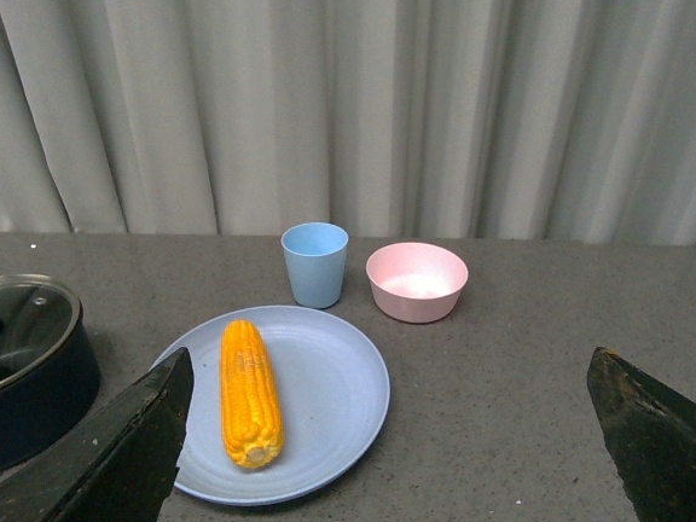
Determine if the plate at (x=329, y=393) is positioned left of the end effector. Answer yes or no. Yes.
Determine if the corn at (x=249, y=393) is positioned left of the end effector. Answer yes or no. Yes.
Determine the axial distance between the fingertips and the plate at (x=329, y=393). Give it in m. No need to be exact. About 0.25 m.
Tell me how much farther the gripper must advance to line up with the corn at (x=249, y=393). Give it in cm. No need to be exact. About 21 cm.
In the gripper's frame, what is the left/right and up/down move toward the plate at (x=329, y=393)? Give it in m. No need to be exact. Left: 0.02 m, then down: 0.27 m.
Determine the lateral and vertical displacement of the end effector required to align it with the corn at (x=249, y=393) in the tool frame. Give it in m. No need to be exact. Left: 0.08 m, then down: 0.23 m.
